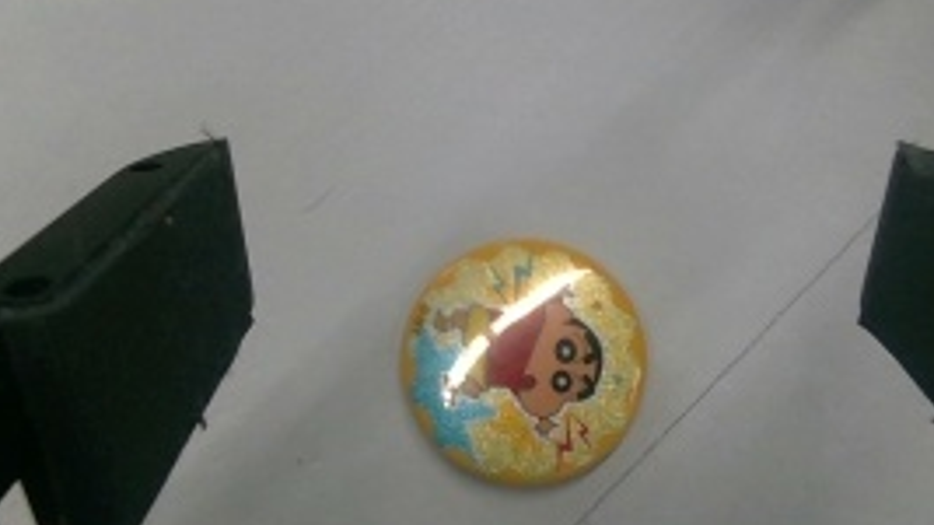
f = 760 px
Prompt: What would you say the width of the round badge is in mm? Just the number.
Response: 43

